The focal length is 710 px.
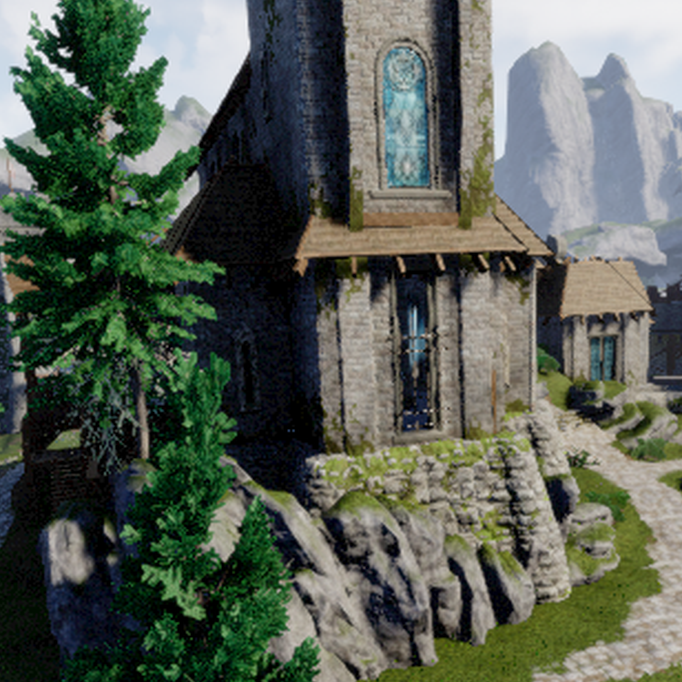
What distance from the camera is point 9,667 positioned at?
83.0 ft

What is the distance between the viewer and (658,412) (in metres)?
38.0

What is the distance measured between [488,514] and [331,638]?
6369 mm

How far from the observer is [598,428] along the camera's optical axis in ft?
126

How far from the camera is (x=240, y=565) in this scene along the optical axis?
383 inches

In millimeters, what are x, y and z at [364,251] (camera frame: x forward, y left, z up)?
(19931, -670, 2364)

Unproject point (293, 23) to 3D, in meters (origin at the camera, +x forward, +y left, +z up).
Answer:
(20.00, 1.22, 8.29)

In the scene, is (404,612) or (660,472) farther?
(660,472)

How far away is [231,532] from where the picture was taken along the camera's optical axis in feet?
56.4

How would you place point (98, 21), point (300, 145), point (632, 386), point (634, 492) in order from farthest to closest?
point (632, 386) > point (634, 492) > point (300, 145) > point (98, 21)

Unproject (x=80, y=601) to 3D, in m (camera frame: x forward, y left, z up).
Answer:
(22.44, 8.40, -8.48)

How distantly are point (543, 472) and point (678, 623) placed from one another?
20.1ft

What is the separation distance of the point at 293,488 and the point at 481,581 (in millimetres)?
6307

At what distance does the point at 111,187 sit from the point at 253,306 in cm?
618

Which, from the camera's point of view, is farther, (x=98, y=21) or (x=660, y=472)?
(x=660, y=472)

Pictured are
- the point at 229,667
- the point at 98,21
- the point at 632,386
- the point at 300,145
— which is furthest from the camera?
the point at 632,386

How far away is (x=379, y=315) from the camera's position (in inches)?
813

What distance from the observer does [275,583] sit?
28.3 ft

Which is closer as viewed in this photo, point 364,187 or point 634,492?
point 364,187

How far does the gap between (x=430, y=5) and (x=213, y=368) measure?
1584 centimetres

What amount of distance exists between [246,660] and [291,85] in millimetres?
16624

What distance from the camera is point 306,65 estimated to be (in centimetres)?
1990

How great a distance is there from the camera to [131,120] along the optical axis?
16.4m
